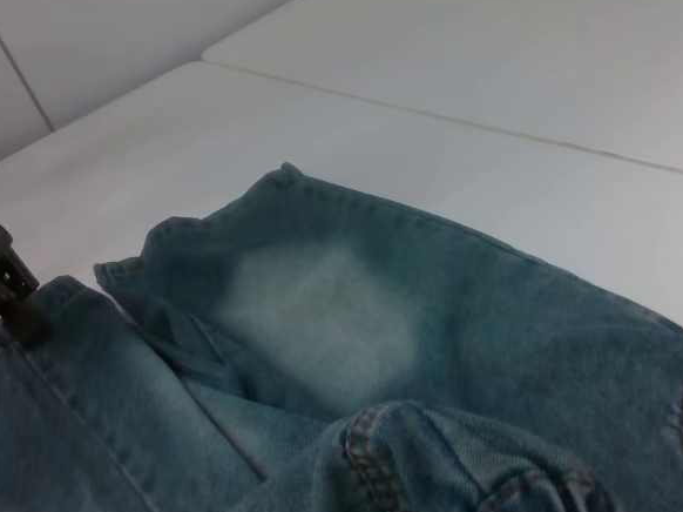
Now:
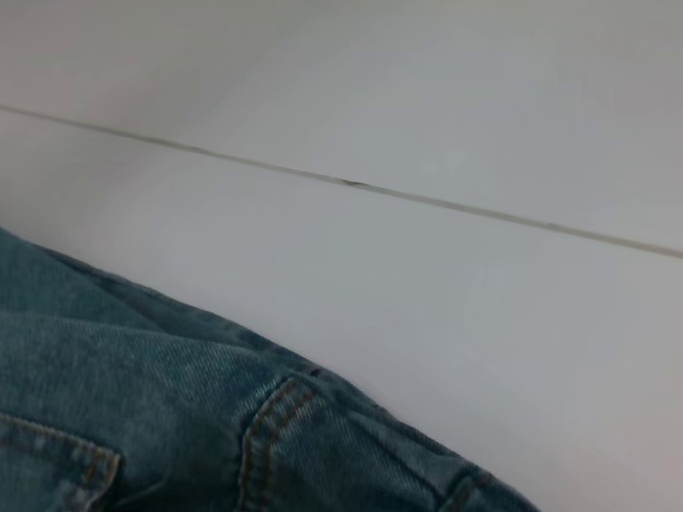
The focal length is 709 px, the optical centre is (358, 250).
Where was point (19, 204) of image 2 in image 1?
[454, 194]
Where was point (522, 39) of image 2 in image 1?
out of view
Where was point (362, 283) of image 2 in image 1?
out of view
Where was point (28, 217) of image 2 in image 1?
[463, 204]
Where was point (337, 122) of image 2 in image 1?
out of view
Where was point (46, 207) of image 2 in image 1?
[476, 197]
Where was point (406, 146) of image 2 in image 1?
out of view
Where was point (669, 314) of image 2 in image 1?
out of view
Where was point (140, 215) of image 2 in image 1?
[560, 208]
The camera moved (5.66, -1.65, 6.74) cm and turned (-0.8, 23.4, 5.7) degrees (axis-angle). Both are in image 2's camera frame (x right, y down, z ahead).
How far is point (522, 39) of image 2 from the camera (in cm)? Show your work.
Same point in image 1: out of view, so can't triangulate
Estimated depth ~ 51.5 cm
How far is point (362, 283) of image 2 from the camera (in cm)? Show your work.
Same point in image 1: out of view, so can't triangulate
Estimated depth ~ 34.1 cm
